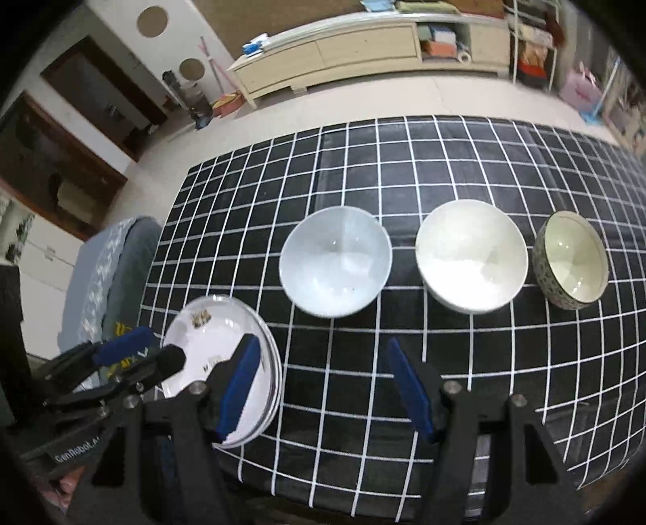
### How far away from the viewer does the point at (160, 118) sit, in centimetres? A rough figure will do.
239 centimetres

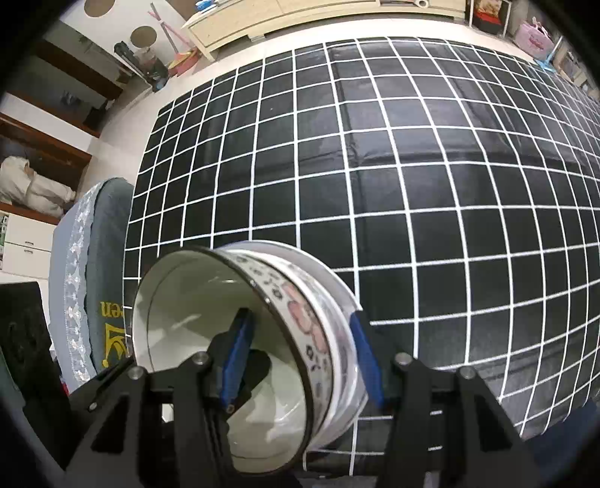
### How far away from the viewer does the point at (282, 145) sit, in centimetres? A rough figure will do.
23 centimetres

